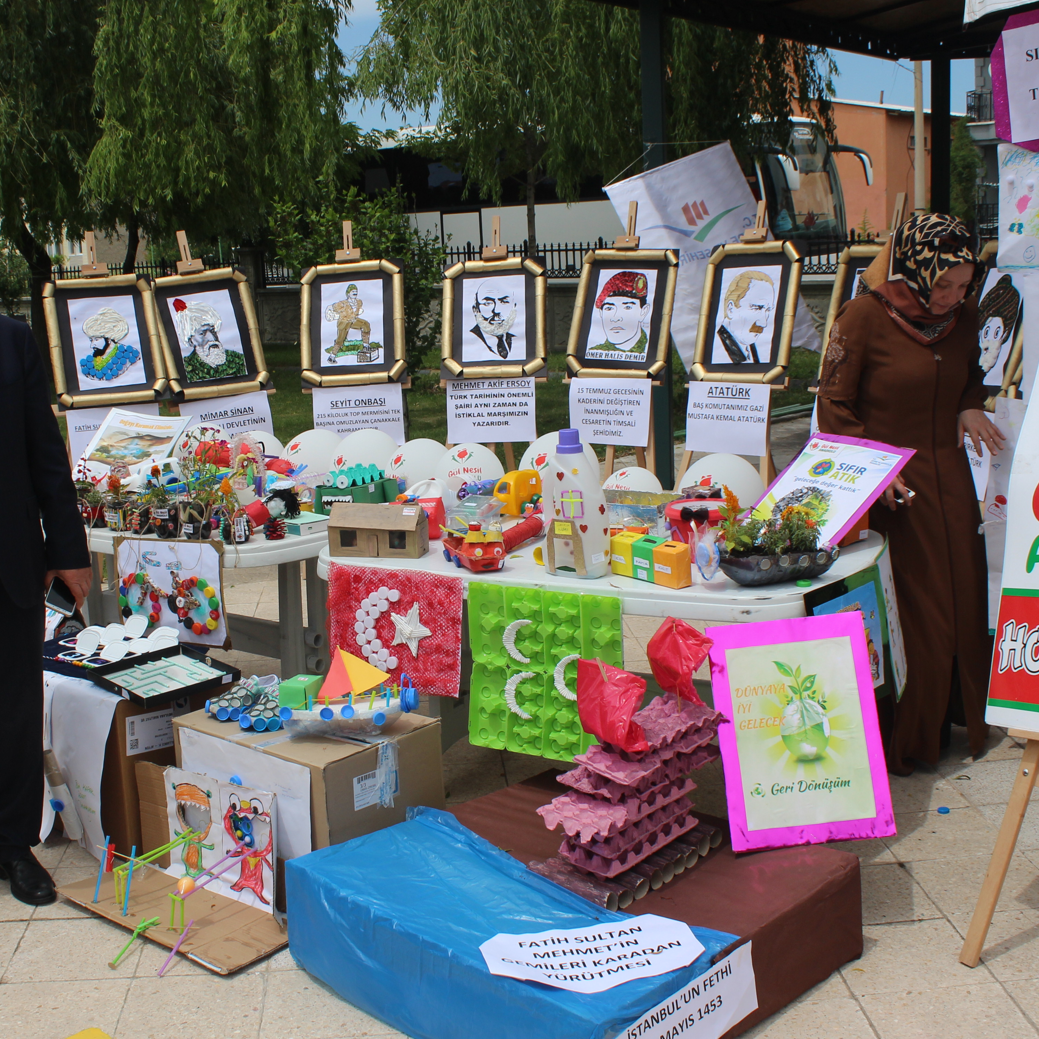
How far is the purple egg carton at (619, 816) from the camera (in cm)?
281.6
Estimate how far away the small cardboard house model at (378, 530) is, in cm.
376.4
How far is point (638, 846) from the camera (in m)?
2.820
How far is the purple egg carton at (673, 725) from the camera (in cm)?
296.1
